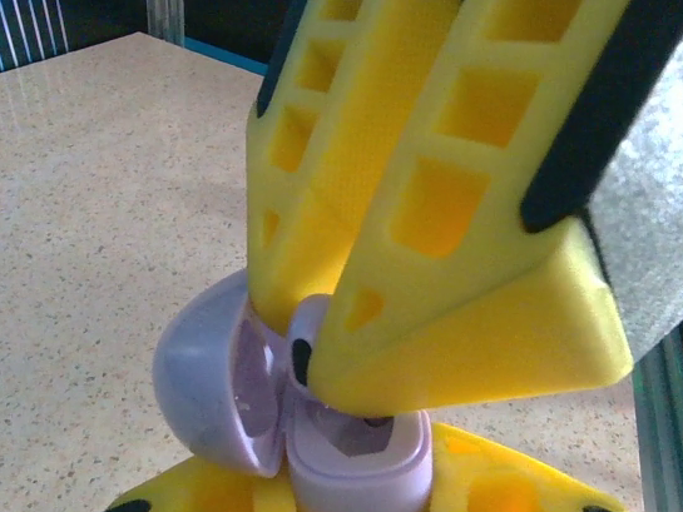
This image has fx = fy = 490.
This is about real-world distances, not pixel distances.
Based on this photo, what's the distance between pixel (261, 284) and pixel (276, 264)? ~4 mm
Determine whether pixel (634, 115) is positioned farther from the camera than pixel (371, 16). No
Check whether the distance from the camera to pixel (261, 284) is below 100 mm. Yes
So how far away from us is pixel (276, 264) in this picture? Somewhere near 71 mm.
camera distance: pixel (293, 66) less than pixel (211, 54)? Yes
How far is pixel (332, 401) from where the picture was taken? It's about 64 mm away.
